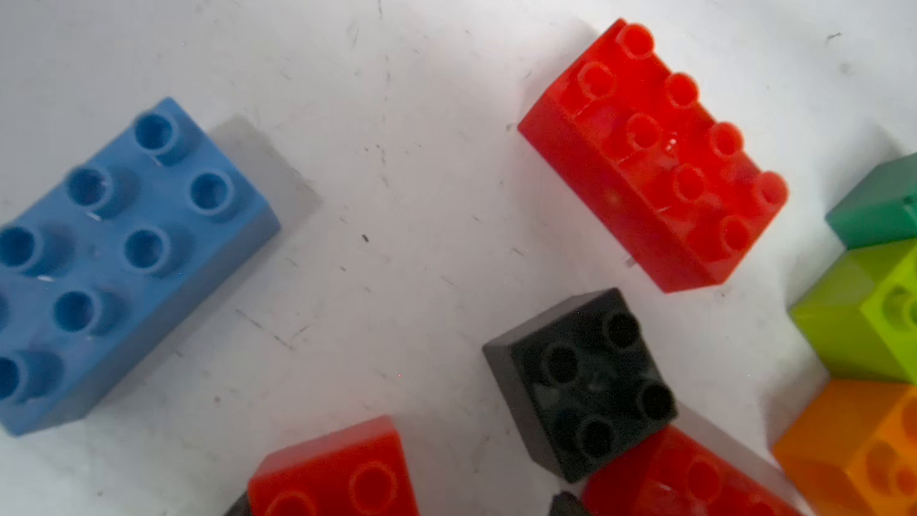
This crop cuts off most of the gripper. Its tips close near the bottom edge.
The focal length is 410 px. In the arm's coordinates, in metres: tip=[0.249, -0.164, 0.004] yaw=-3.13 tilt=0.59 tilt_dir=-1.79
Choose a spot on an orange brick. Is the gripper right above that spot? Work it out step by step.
Orange brick: at (871, 456)
Where the gripper would land: (404, 511)
Gap right in the image: about 0.114 m
Gap up in the image: about 0.011 m
Image right, in the arm's axes = (cos(yaw), sin(yaw)) = (cos(-3.13), sin(-3.13)) = (-1.000, -0.012)
Image up, in the arm's axes = (-sin(yaw), cos(yaw)) = (0.012, -1.000)
Move = gap right * image right + gap up * image up = 0.114 * (-1.000, -0.012) + 0.011 * (0.012, -1.000) = (-0.114, -0.012) m
New position = tip + move = (0.249, -0.164) + (-0.114, -0.012) = (0.135, -0.176) m
Distance to move = sqrt((-0.114)^2 + (-0.012)^2) = 0.115 m
Lined up (within 0.02 m)? 0.115 >= 0.02, so no
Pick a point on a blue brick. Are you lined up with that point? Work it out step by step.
Blue brick: at (59, 304)
Where the gripper would land: (404, 511)
Gap right in the image: about -0.064 m
Gap up in the image: about 0.044 m
Image right, in the arm's axes = (cos(yaw), sin(yaw)) = (cos(-3.13), sin(-3.13)) = (-1.000, -0.012)
Image up, in the arm's axes = (-sin(yaw), cos(yaw)) = (0.012, -1.000)
Move = gap right * image right + gap up * image up = -0.064 * (-1.000, -0.012) + 0.044 * (0.012, -1.000) = (0.065, -0.043) m
New position = tip + move = (0.249, -0.164) + (0.065, -0.043) = (0.314, -0.207) m
Distance to move = sqrt(0.065^2 + (-0.043)^2) = 0.078 m
Lined up (within 0.02 m)? 0.078 >= 0.02, so no
